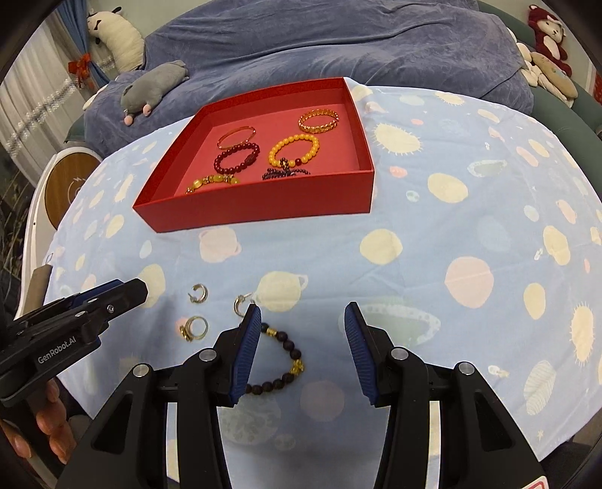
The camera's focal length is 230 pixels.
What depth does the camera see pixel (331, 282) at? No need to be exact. Approximately 7 inches.
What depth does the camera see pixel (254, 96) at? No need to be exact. Approximately 12 inches.
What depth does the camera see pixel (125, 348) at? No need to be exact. Approximately 7 inches.
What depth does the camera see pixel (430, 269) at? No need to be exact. Approximately 6 inches.
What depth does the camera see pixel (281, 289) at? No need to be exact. Approximately 7 inches.
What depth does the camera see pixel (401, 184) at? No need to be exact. Approximately 8 inches.
